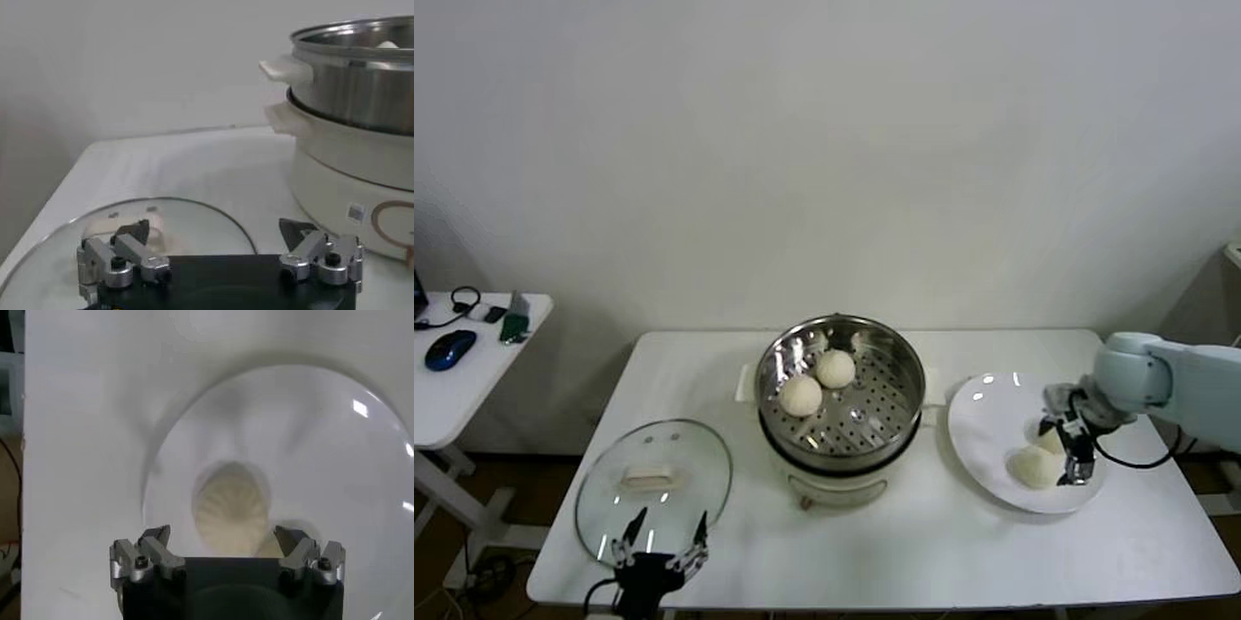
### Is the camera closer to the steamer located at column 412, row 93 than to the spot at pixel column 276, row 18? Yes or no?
Yes.

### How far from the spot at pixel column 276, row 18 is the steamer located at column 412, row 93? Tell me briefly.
Approximately 42.8 cm.

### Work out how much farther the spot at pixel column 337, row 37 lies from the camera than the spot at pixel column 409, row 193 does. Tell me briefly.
My estimate is 14.3 cm.

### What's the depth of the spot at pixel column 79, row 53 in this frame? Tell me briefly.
Maybe 64.8 cm.

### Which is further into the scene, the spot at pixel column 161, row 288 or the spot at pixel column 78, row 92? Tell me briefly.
The spot at pixel column 78, row 92 is the more distant one.

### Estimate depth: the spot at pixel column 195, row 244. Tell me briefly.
38.8 cm from the camera.

